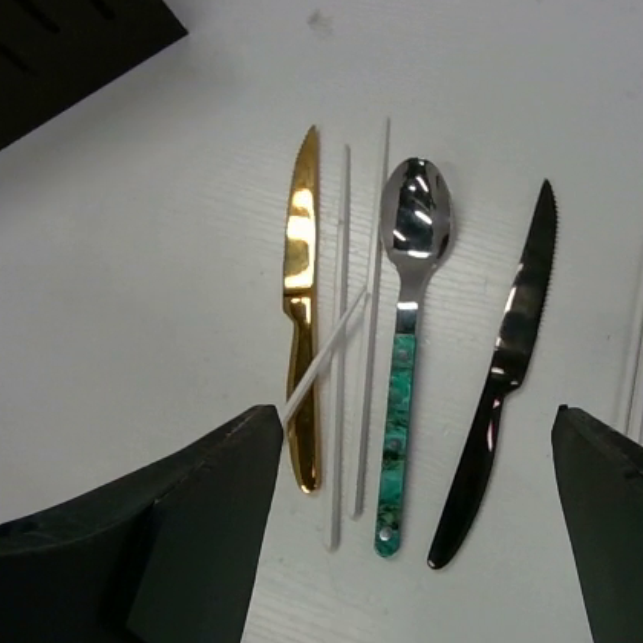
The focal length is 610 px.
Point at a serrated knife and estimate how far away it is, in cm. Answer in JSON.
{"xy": [509, 369], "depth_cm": 31.6}
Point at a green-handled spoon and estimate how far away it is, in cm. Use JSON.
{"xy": [406, 325], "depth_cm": 32.6}
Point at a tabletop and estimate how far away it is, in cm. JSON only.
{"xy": [112, 277], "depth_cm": 37.4}
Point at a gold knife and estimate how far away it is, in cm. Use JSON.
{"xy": [299, 308], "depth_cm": 34.6}
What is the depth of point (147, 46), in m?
0.40
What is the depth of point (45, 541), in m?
0.07
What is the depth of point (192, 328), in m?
0.36
